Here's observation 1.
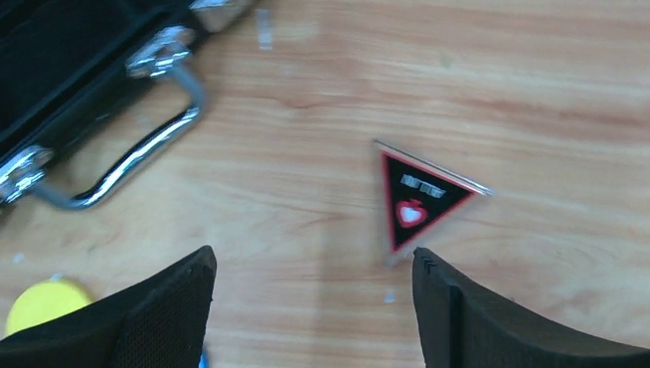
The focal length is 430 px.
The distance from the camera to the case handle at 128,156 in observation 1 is twenty-four centimetres.
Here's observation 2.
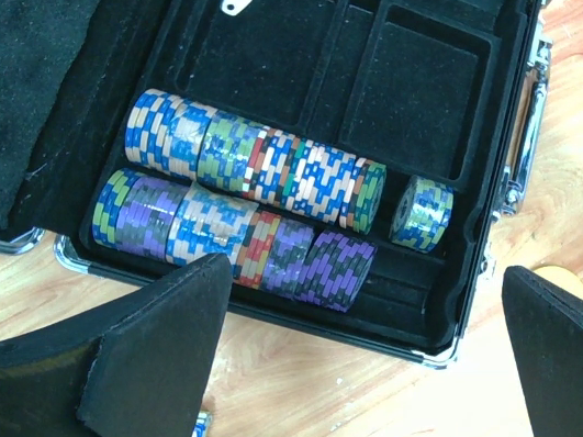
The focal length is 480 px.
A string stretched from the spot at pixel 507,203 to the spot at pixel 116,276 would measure twenty-one centimetres.
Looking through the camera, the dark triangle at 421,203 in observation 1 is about twenty-three centimetres away.
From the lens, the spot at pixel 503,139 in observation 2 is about twenty-six centimetres away.
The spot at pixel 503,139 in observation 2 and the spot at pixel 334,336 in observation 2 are fourteen centimetres apart.
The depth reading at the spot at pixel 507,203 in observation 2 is twenty-six centimetres.
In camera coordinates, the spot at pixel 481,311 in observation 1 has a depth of nine centimetres.
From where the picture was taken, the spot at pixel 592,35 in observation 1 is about twenty-four centimetres away.
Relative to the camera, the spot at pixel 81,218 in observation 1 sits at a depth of twenty-five centimetres.
